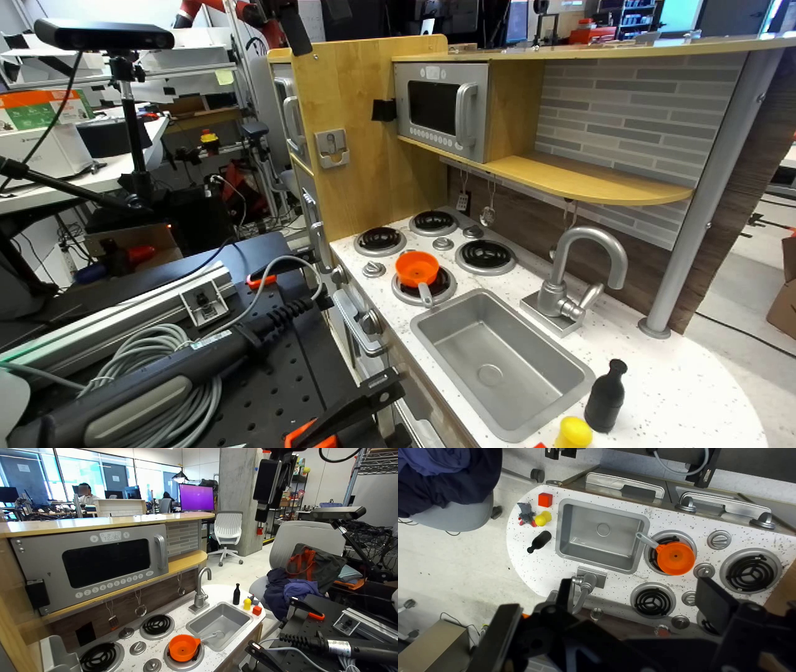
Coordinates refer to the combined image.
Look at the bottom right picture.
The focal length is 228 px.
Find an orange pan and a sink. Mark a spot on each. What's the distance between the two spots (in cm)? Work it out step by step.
Orange pan: at (675, 558), depth ≈ 59.3 cm
Sink: at (603, 530), depth ≈ 70.0 cm
Difference across the image ≈ 20.5 cm
Depth difference = 70.0 - 59.3 = 10.7 cm
Total distance = √(difference across the image² + depth difference²) = √(20.5² + 10.7²) = 23.1 cm
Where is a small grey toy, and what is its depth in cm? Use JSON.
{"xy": [525, 514], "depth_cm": 63.1}
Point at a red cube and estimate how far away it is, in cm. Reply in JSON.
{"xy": [546, 500], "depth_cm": 59.8}
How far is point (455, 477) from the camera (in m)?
0.685
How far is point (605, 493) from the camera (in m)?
0.613
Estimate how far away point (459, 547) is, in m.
1.479
